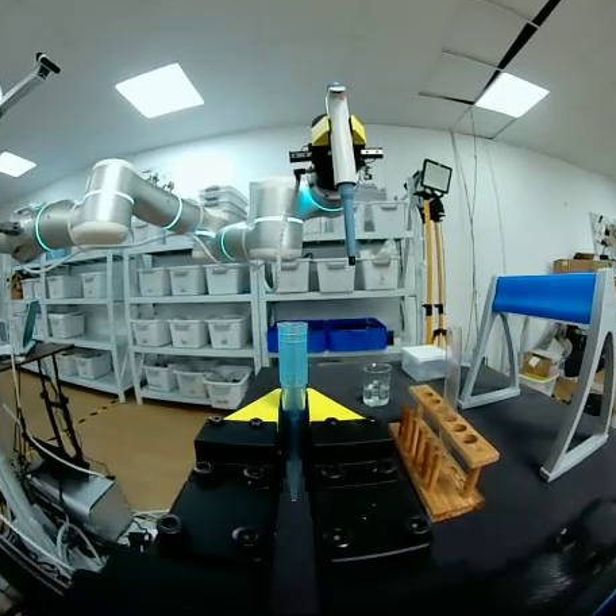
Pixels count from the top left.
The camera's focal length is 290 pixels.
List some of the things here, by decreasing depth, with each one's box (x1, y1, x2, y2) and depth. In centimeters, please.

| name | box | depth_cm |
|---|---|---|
| blue plastic bin | [267, 320, 327, 353] | 243.0 |
| white box | [47, 312, 85, 339] | 229.0 |
| white box | [76, 351, 112, 380] | 225.2 |
| white box | [47, 276, 82, 300] | 219.7 |
| white box | [138, 267, 170, 297] | 216.6 |
| white box | [168, 266, 207, 296] | 214.4 |
| white box | [168, 319, 208, 349] | 211.3 |
| white box | [131, 319, 170, 347] | 210.6 |
| white box | [205, 316, 251, 350] | 210.3 |
| white box | [204, 263, 249, 294] | 209.8 |
| white box | [272, 258, 311, 293] | 198.5 |
| blue plastic bin | [327, 317, 388, 351] | 193.3 |
| white box | [359, 255, 400, 290] | 193.1 |
| white box | [315, 258, 355, 293] | 192.9 |
| white plastic bin | [204, 366, 253, 409] | 191.7 |
| white box | [401, 344, 447, 382] | 66.6 |
| wooden test tube rack | [390, 385, 500, 521] | 30.7 |

